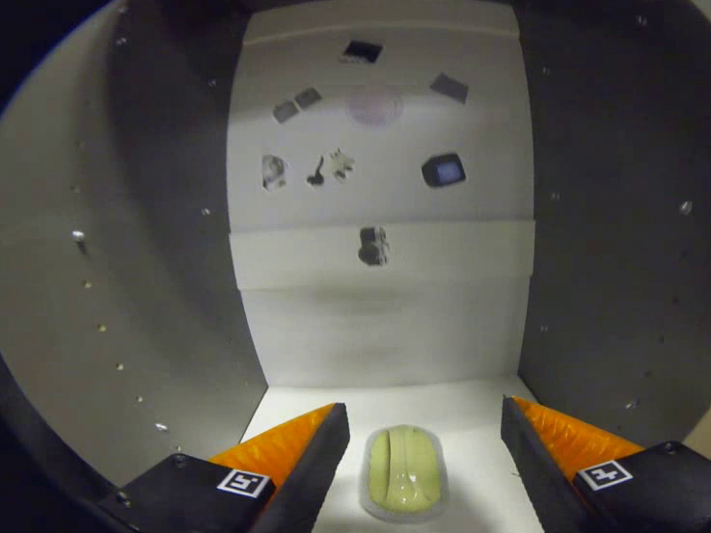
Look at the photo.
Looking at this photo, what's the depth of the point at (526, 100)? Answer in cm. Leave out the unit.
26.4
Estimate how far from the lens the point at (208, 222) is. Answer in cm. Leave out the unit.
29.2
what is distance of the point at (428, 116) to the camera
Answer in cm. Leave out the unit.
28.5
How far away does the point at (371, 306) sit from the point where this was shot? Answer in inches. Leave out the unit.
13.1
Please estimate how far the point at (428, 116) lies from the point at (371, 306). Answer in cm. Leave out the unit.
23.8
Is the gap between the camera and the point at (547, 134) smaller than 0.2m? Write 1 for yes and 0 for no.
0
